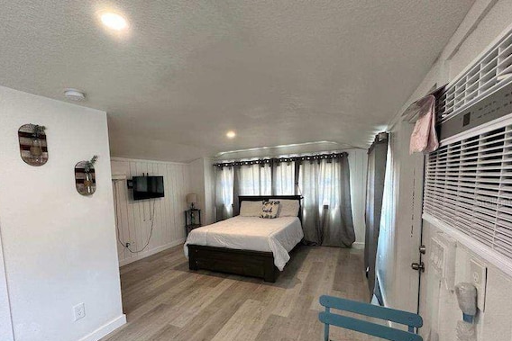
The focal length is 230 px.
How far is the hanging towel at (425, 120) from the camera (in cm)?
110.8
